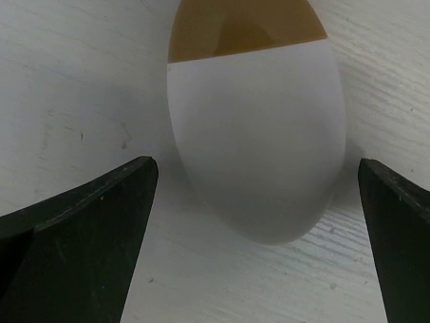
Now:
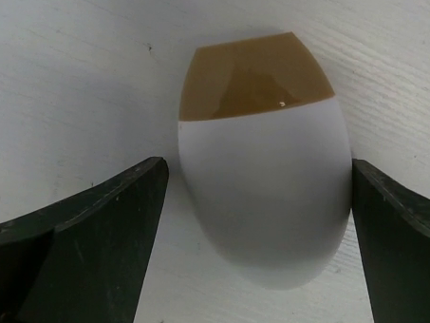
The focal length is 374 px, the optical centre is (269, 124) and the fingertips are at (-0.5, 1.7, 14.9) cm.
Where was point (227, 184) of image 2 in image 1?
[216, 127]
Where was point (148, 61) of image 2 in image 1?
[139, 7]
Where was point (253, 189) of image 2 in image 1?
[243, 132]
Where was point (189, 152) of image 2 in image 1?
[177, 95]
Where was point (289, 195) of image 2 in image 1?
[280, 138]
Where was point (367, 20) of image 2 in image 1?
out of view
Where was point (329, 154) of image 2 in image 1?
[322, 96]
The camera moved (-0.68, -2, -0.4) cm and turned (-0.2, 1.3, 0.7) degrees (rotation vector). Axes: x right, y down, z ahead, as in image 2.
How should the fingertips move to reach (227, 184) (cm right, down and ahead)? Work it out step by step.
Match in image 1: (216, 127)
Lens distortion: small
With the camera's turn undone = (216, 127) rotated by (0.2, -1.3, -0.7) degrees = (207, 126)
Shift in y = 126 - 184 = -58 px
Pixels from centre = 126 - 124 = 2 px
Depth = (focal length × move down - pixels from centre × move ahead) / shift = (374 × (-2) - 2 × (-0.4)) / (-58) = (-748 - (-0.8)) / (-58) = -747.2 / (-58) = 12.9 cm
Right of the camera = (x - centre x) × depth / focal length = (227 - 269) × 12.9 / 374 = -1.4 cm
Down from the camera = (y - centre y) × depth / focal length = (184 - 124) × 12.9 / 374 = 2.1 cm
Offset = (right, down, depth) - fingertips = (-1.4, 2.1, 12.9) - (-0.5, 1.7, 14.9) = (-0.9, 0.4, -2.0) cm
If I closed now, would that point be between the fingertips? maybe
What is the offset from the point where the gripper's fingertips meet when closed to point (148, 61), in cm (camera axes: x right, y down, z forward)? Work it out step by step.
Match in image 1: (139, 7)
Lens distortion: small
With the camera's turn undone = (139, 7) rotated by (0.2, -1.3, -0.7) degrees = (128, 6)
Shift in y = 6 - 61 = -55 px
Pixels from centre = 6 - 124 = -118 px
Depth = (focal length × move down - pixels from centre × move ahead) / shift = (374 × (-2) - (-118) × (-0.4)) / (-55) = (-748 - 47.2) / (-55) = -795.2 / (-55) = 14.5 cm
Right of the camera = (x - centre x) × depth / focal length = (148 - 269) × 14.5 / 374 = -4.7 cm
Down from the camera = (y - centre y) × depth / focal length = (61 - 124) × 14.5 / 374 = -2.4 cm
Offset = (right, down, depth) - fingertips = (-4.7, -2.4, 14.5) - (-0.5, 1.7, 14.9) = (-4.2, -4.1, -0.4) cm
If I closed now, would that point be between the fingertips? no
